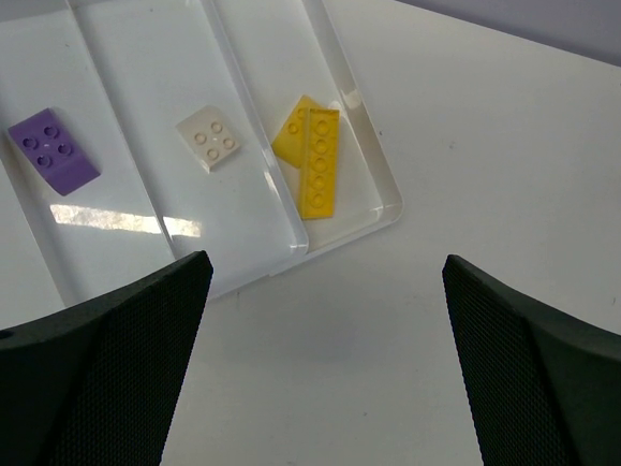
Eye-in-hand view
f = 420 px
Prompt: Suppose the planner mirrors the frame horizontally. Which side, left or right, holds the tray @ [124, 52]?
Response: right

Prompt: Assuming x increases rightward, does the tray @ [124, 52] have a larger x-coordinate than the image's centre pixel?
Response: no

